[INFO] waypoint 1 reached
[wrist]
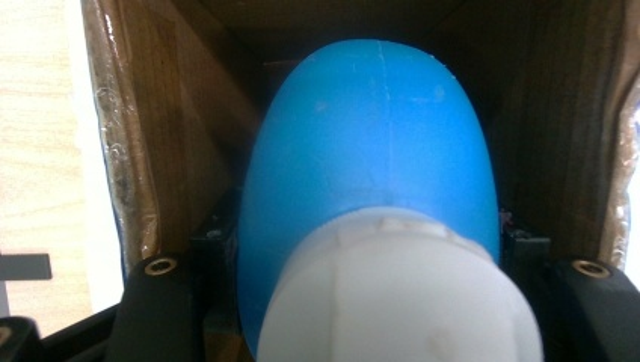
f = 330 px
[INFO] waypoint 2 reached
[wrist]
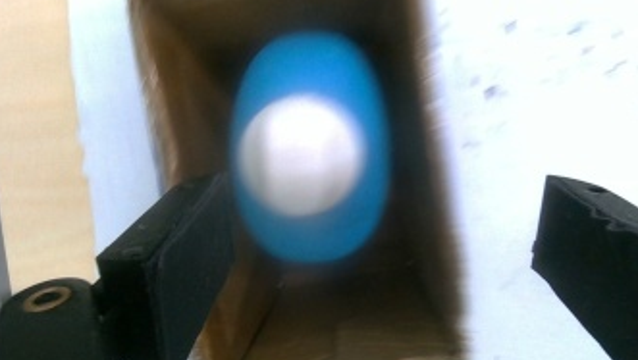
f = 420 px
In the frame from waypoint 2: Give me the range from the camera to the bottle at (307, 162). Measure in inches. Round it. About 5 inches.
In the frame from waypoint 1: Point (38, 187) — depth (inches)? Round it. About 10 inches.
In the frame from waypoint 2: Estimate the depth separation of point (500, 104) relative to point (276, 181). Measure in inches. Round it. About 7 inches.
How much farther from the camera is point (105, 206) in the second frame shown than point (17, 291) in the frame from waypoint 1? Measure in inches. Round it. 3 inches.
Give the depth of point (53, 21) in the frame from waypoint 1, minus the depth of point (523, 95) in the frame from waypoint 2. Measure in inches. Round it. -3 inches.
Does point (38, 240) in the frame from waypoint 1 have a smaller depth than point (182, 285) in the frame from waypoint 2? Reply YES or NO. NO.
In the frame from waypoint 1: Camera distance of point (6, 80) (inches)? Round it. About 9 inches.
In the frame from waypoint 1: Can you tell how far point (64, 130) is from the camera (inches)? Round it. About 9 inches.
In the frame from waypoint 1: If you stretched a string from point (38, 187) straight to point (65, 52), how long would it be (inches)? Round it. About 4 inches.
